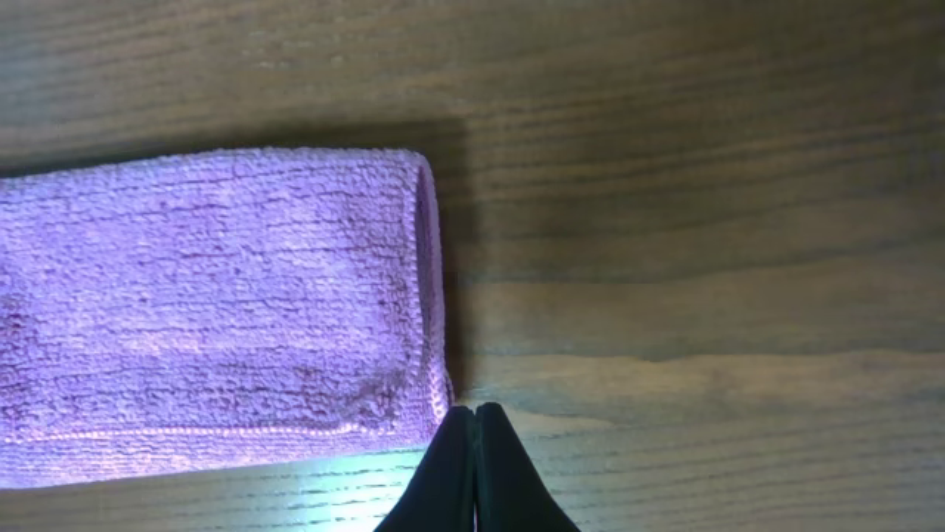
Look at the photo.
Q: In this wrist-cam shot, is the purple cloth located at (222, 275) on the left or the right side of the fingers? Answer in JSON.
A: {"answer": "left"}
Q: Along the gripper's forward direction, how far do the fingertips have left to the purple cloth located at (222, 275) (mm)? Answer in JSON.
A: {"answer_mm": 62}
